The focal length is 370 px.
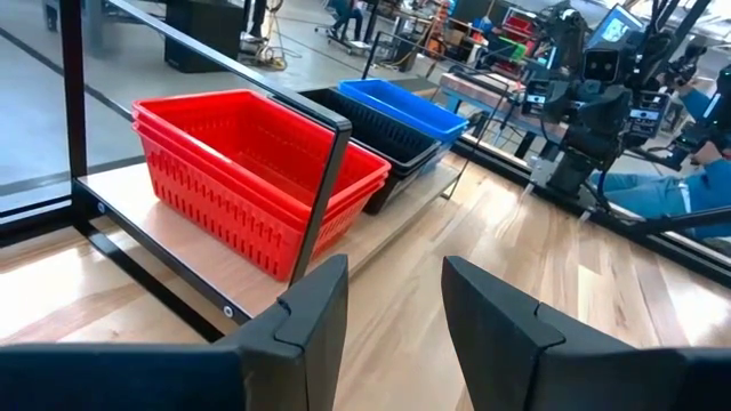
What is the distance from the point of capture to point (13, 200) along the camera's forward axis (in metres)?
0.28

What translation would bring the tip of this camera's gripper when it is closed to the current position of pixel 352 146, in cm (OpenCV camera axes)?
(-2.3, -6.9, 18.7)

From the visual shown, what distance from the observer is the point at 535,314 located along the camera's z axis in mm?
70

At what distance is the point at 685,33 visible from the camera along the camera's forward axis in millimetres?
506

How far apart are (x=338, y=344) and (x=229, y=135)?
0.934 ft

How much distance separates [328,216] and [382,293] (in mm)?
142

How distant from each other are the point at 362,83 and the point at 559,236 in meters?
0.38

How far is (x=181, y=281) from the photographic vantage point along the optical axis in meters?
0.27

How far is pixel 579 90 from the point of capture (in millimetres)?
587

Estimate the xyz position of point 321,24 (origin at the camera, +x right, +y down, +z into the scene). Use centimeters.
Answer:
(-56.2, -221.2, 441.2)

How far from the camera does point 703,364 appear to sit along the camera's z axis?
1.38 inches

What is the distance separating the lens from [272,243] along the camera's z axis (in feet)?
0.74

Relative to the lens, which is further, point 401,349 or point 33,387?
point 401,349

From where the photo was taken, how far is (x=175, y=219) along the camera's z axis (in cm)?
26.6

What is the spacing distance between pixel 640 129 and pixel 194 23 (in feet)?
9.58

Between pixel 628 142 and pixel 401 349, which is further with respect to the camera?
pixel 628 142

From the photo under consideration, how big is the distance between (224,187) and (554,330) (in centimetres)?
20.3

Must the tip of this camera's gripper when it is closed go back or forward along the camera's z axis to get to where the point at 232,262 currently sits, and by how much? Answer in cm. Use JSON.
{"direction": "forward", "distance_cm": 14.1}

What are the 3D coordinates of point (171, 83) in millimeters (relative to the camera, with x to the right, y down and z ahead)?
(-1347, -858, 2516)

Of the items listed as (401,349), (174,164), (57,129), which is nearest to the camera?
(174,164)

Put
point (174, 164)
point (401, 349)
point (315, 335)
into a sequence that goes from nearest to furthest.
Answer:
point (315, 335) < point (174, 164) < point (401, 349)

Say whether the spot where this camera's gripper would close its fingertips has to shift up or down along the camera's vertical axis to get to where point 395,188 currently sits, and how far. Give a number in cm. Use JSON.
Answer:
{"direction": "up", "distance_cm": 3.8}

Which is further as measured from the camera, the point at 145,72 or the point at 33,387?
the point at 145,72

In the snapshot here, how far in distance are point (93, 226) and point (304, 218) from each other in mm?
206

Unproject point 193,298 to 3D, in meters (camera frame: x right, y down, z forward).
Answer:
(-0.125, 0.064, 0.264)

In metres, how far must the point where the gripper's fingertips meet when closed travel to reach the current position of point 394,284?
0.26

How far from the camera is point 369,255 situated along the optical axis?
31.8 centimetres
